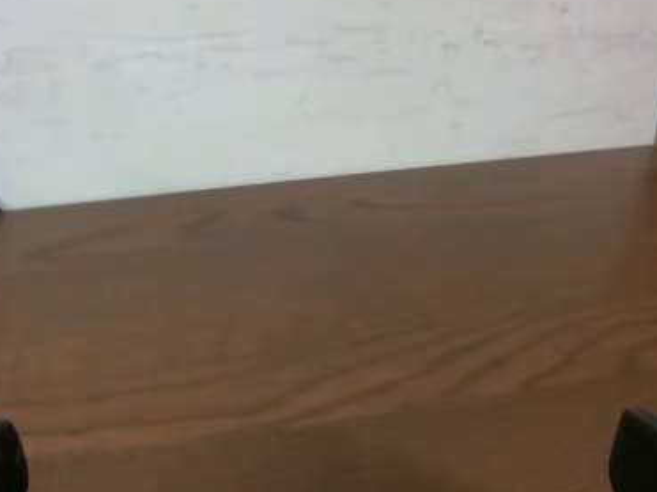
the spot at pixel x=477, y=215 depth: 0.546 m.
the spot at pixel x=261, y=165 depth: 0.609 m.
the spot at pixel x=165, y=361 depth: 0.366 m.
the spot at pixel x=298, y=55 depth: 0.565 m.
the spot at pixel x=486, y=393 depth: 0.340 m.
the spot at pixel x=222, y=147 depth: 0.591 m.
